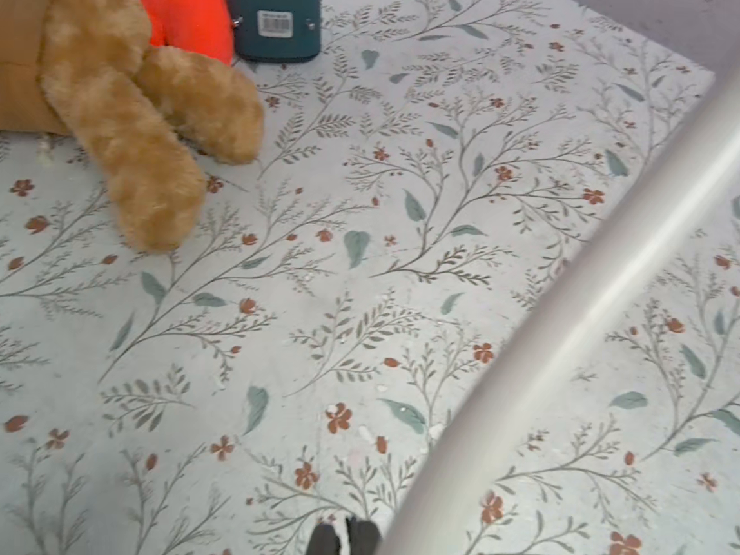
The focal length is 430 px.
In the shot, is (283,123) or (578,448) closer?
(578,448)

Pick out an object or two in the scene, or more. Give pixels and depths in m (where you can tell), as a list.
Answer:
- alarm clock (276, 9): 0.392 m
- cord (603, 278)

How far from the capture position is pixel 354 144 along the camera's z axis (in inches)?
14.89

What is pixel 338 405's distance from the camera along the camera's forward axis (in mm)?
258

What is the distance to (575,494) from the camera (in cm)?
24.6

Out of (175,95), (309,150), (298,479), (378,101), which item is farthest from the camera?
(378,101)

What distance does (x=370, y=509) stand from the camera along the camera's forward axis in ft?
0.753

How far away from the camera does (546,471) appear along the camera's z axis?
0.820ft

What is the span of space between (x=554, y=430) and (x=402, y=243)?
0.508ft

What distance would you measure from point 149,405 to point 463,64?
40.6cm

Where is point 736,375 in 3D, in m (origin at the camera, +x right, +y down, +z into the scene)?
(0.246, 0.062, 0.297)

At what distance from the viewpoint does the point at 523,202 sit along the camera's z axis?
0.359 meters

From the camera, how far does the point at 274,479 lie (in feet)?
0.765

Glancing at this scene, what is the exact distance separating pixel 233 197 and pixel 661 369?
324 mm

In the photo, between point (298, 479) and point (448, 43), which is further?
point (448, 43)

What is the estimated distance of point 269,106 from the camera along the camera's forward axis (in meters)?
0.394

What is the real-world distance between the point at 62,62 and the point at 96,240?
10.6 cm

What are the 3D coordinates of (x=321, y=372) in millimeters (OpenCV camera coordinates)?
(-31, 56, 268)
